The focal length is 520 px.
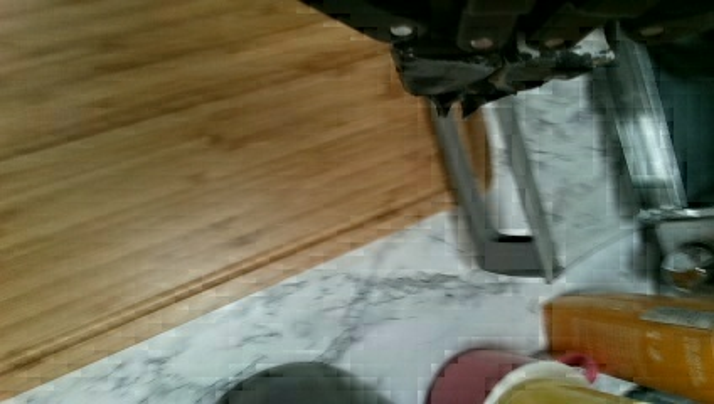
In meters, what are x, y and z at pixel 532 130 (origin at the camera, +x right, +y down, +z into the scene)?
(0.152, -0.060, 0.472)

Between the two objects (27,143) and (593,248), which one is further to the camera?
(593,248)

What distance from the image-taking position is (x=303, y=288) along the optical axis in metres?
0.388

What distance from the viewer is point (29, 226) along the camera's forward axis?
31.8 centimetres

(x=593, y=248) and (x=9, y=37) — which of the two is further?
(x=593, y=248)

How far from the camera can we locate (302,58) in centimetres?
38.8

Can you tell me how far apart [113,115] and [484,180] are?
11.00 inches

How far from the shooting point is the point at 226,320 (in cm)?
36.6

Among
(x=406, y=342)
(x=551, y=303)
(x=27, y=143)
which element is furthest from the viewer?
(x=551, y=303)

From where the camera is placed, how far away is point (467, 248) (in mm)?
438

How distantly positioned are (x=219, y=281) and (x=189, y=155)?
88mm

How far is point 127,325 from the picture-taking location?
13.03 inches

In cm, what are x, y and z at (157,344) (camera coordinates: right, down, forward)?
(-14.0, 9.9, 35.1)

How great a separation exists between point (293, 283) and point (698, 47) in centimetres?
40.8

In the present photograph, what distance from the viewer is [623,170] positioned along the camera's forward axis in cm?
49.8

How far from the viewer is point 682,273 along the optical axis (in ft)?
1.416

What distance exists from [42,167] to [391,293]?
0.256 metres

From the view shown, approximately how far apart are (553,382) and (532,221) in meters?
0.108

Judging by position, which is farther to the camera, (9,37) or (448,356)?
(448,356)

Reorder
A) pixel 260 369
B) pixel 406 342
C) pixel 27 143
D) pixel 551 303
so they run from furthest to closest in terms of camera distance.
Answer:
1. pixel 551 303
2. pixel 406 342
3. pixel 260 369
4. pixel 27 143

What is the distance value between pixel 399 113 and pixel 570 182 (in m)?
0.183

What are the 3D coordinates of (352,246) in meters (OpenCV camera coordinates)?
(-0.009, 0.037, 0.385)

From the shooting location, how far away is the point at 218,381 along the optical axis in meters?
0.360
